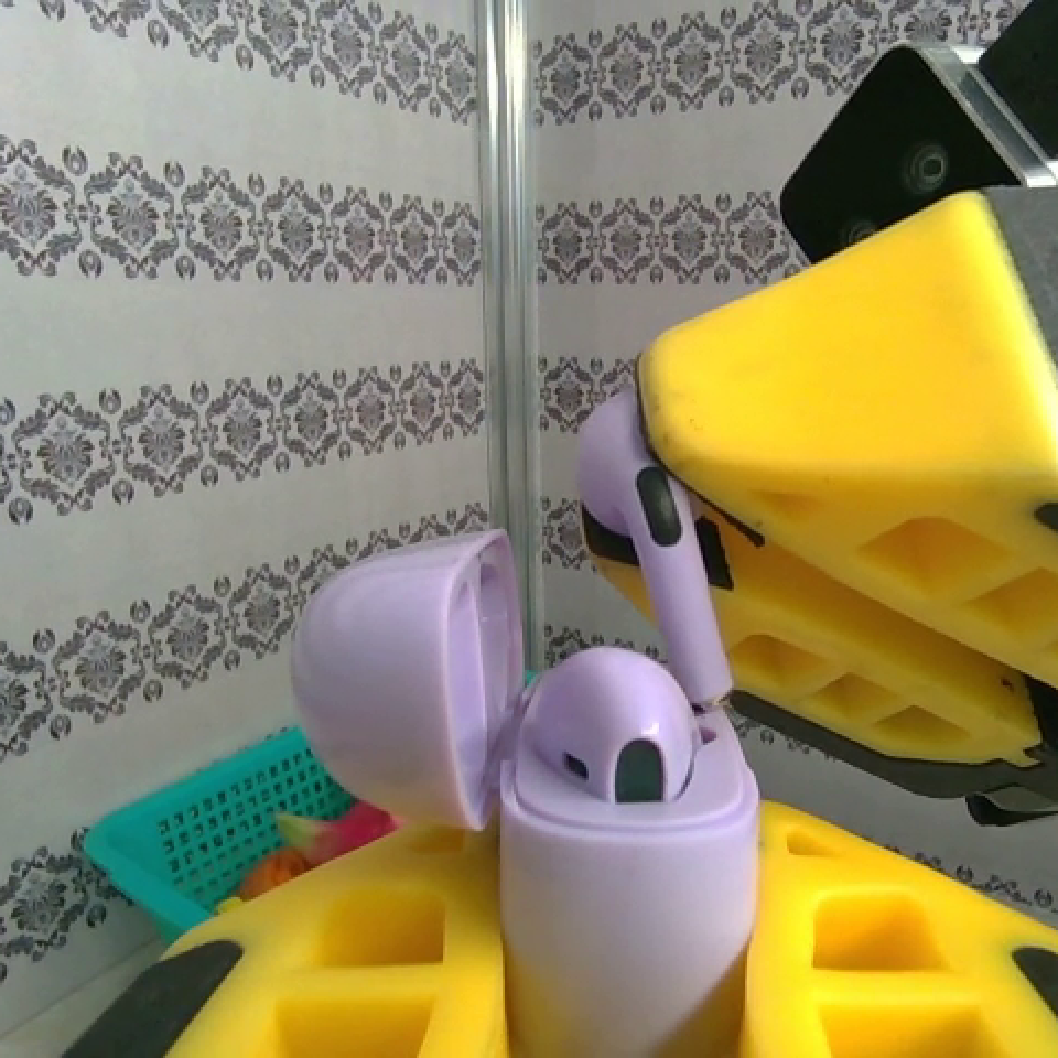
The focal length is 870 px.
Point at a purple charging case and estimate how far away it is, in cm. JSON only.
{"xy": [629, 915], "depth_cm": 5.9}
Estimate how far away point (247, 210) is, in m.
0.58
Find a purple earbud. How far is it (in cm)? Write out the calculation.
Location: (655, 519)
Endpoints: (591, 415), (731, 683)
Size in the image = √((731 - 591)² + (683 - 415)²) = 302 px
True size ≈ 3.0 cm
Depth = focal length × true size / size in the image = 870 × 3.0 / 302 = 8.6 cm
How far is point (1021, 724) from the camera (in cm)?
10.6
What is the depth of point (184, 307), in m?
0.55
